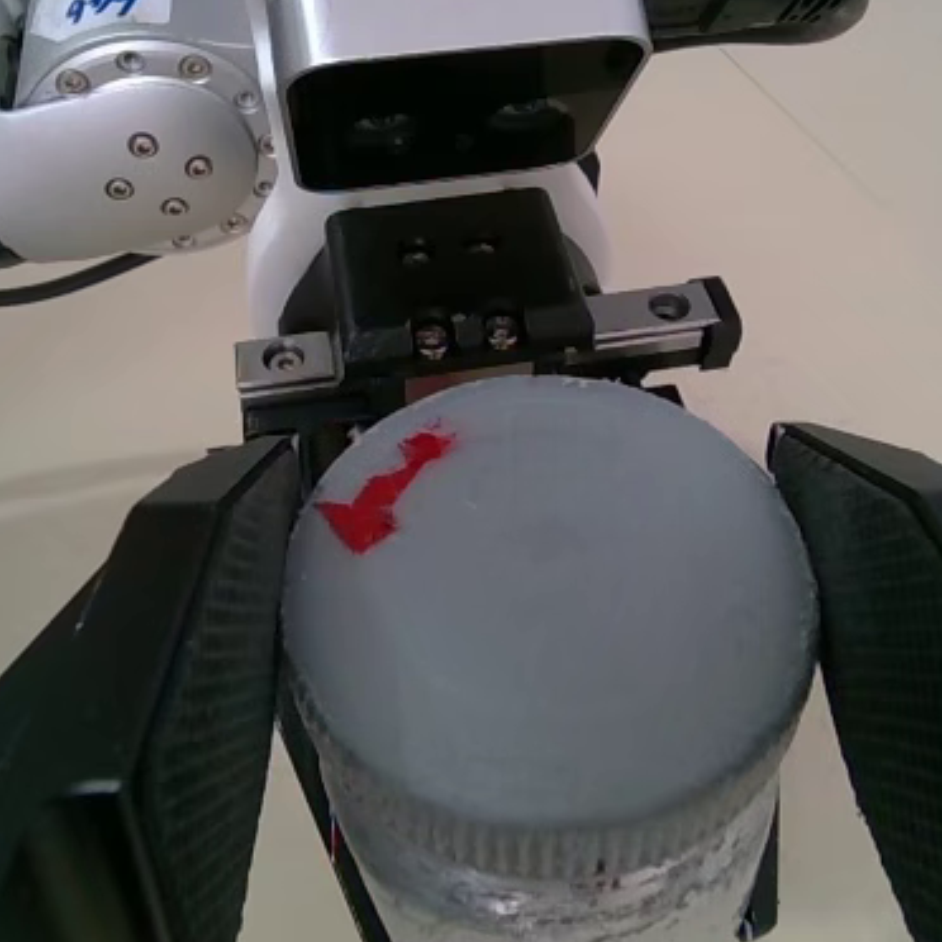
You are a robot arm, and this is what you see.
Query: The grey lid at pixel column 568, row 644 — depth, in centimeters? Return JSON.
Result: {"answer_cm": 8.3}
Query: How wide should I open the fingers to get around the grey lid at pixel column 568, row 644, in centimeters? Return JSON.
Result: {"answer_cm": 4.6}
